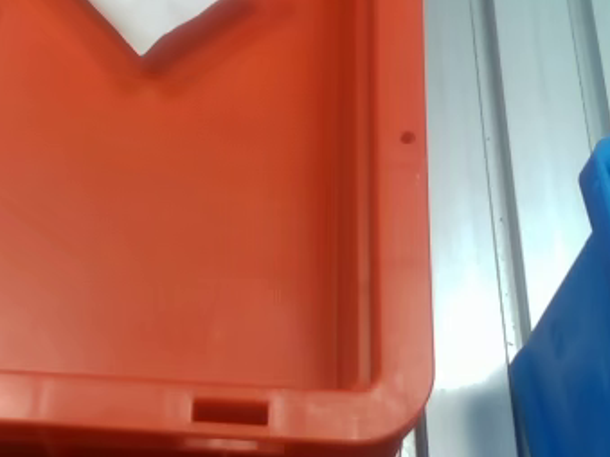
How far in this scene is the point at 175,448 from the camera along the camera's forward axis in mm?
307

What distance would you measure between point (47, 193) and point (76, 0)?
94 mm

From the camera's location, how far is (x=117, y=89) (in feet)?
1.45

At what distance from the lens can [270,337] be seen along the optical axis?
0.40m

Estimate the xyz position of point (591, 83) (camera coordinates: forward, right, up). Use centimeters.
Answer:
(46.1, 11.4, 5.8)

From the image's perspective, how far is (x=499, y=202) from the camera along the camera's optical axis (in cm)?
43.2

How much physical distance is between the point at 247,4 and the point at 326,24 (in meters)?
0.03

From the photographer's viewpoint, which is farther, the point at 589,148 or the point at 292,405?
the point at 589,148

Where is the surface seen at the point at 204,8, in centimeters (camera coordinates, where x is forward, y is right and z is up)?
(42.9, -3.9, 8.6)

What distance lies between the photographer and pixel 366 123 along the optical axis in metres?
0.36

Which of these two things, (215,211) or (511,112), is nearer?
(215,211)

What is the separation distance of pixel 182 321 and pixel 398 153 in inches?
4.16

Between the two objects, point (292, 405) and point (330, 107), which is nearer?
point (292, 405)

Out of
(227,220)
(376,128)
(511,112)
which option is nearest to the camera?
(376,128)

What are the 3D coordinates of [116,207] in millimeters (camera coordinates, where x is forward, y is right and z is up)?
(416, -72, 8)

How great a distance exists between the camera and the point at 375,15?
0.37m

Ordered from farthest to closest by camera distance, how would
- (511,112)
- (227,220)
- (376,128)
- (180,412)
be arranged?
(511,112), (227,220), (376,128), (180,412)

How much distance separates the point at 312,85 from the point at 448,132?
5.8 cm

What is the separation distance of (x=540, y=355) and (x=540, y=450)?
0.03 metres

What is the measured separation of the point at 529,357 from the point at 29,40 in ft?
0.77

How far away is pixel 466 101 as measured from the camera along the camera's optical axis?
1.486 ft

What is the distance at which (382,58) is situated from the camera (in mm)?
363

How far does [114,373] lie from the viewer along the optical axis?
1.264ft
